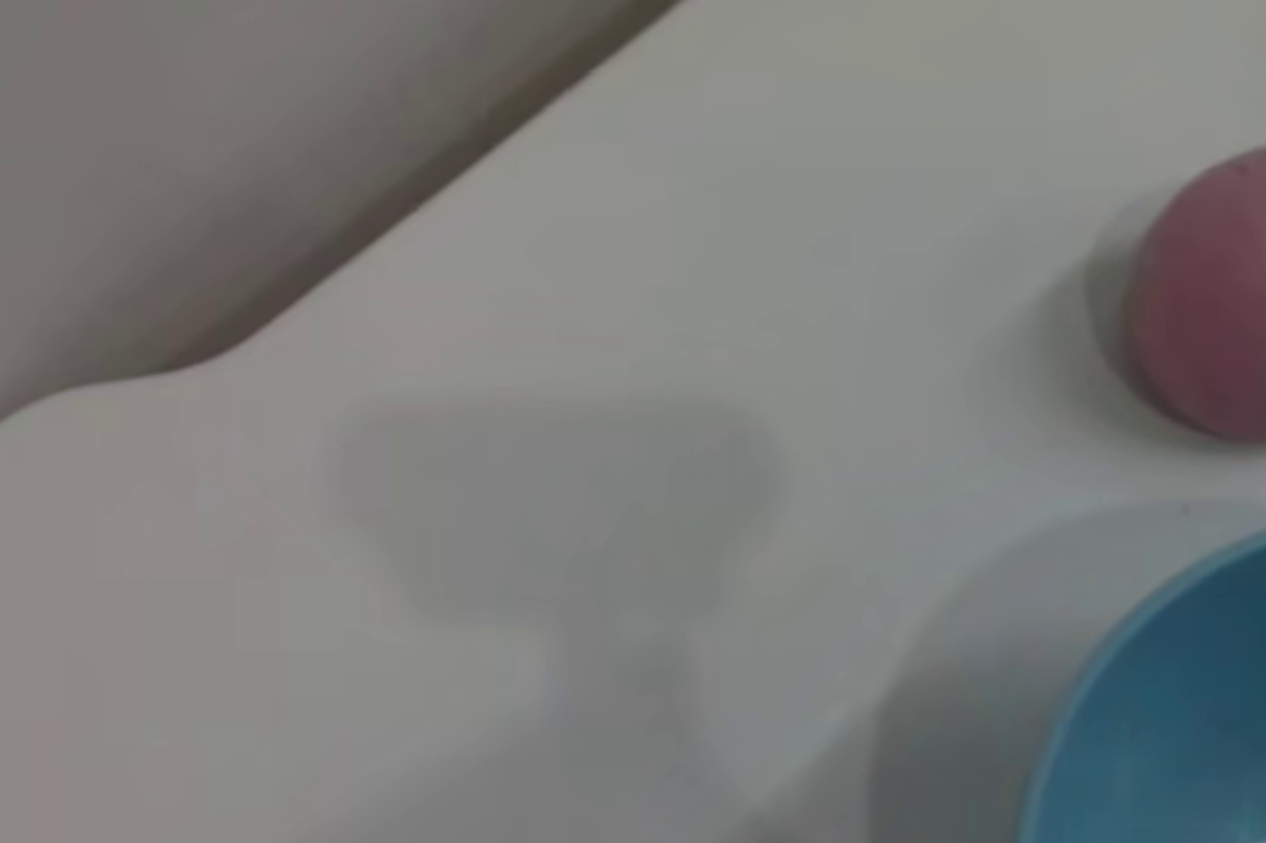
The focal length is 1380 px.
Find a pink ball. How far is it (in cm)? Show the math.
Location: (1248, 287)
Edge pixels: (1244, 153), (1244, 441)
Apparent size = 441 − 153 = 288 px
Physical size ≈ 6.3 cm
Distance from the camera = focal length × physical size ÷ apparent size = 1380 × 6.3 ÷ 288 = 30.2 cm
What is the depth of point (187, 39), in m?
0.310
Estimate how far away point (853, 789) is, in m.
0.308
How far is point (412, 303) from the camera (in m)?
0.354
